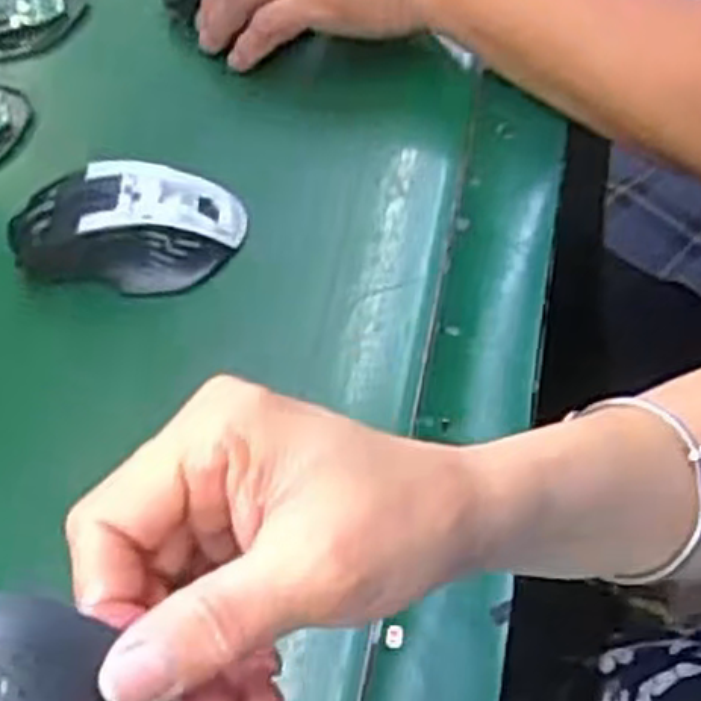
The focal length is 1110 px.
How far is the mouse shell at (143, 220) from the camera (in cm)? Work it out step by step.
Edge pixels: (17, 212), (244, 244)
Physical span: about 11.5 cm
Apparent span = sqrt((244 - 17)^2 + (244 - 212)^2) = 229 px
Depth = focal length * physical span / apparent span = 1110 * 11.5 / 229 = 55.7 cm
